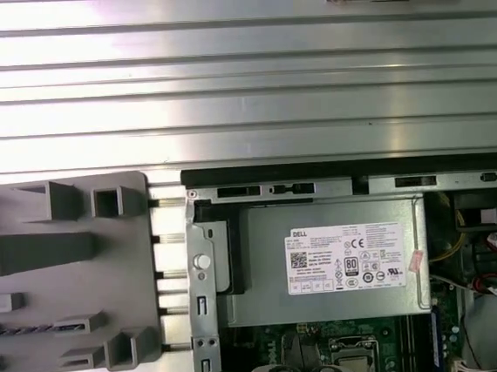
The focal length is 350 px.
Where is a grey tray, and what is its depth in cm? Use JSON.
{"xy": [83, 291], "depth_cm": 36.9}
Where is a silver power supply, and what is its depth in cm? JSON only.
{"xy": [331, 261], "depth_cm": 22.5}
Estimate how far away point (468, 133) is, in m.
0.386
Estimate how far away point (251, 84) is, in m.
0.384
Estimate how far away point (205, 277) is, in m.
0.210
